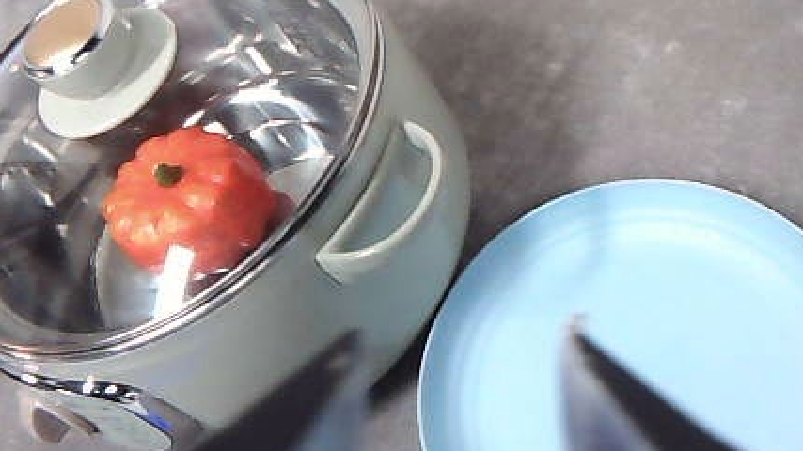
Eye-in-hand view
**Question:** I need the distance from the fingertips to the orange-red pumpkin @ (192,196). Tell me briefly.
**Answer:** The gap is 30.1 cm.

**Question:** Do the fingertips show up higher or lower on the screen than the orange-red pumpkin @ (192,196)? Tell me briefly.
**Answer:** In the image, the fingertips appear lower than the orange-red pumpkin @ (192,196).

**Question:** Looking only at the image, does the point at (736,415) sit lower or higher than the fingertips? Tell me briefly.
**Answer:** In the image, the point at (736,415) appears lower than the fingertips.

